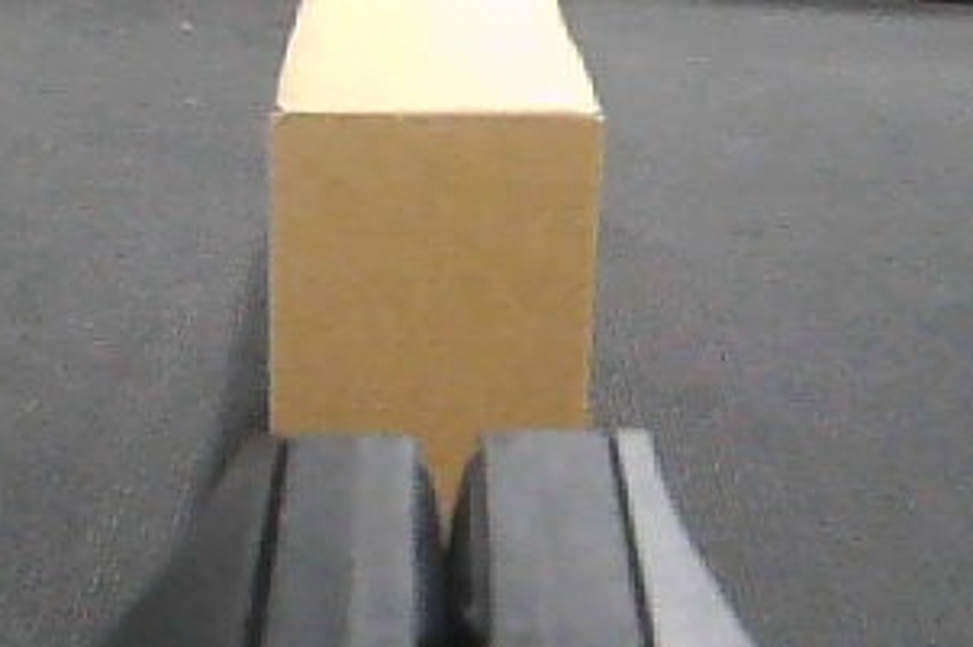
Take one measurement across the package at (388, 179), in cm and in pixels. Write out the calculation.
True size ≈ 5.5 cm
Edges: (268, 174), (599, 190)
Size in the image = √((599 - 268)² + (190 - 174)²) = 331 px
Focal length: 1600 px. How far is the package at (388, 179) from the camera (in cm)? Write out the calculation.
Distance from the camera = focal length × true size / size in the image = 1600 × 5.5 / 331 = 26.6 cm
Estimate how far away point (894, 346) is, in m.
0.541
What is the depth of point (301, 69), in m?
0.279
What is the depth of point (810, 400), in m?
0.501
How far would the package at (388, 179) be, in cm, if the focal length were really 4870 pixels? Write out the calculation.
Distance from the camera = focal length × true size / size in the image = 4870 × 5.5 / 331 = 80.9 cm
